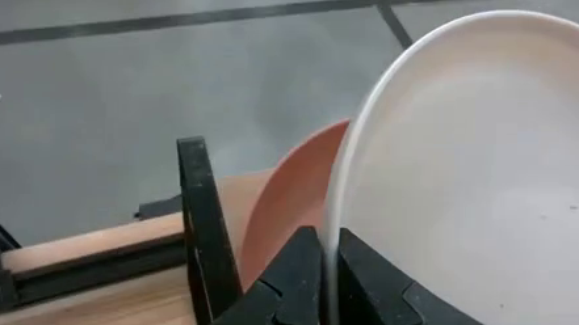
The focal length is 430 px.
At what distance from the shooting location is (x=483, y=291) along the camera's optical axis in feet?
0.457

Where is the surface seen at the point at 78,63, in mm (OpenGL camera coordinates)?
(-767, 360, -1543)

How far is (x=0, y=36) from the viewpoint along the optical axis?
1.558m

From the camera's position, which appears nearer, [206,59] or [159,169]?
[159,169]

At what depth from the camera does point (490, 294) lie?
13.9cm

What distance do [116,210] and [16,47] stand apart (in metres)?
0.775

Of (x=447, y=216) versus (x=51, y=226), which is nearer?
(x=447, y=216)

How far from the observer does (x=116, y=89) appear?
151.1cm

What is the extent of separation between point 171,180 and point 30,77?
0.639 m

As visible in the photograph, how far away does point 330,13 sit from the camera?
1967mm

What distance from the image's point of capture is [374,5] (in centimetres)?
205.6

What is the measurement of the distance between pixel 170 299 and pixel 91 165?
1167 millimetres

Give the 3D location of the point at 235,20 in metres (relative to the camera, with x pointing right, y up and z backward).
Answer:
(-0.228, 0.604, -1.819)

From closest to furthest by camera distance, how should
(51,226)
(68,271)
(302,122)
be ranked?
(68,271) < (51,226) < (302,122)

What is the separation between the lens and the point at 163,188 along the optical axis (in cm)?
134.1

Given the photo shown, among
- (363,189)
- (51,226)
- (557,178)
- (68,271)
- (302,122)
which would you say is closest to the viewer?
(363,189)

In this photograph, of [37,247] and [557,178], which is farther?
[37,247]

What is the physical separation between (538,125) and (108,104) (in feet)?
4.948

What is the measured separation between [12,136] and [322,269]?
154.2 cm

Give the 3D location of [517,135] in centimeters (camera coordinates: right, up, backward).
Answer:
(8.4, 1.0, -15.5)

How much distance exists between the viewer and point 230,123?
59.80 inches

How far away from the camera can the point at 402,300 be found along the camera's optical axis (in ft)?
0.219
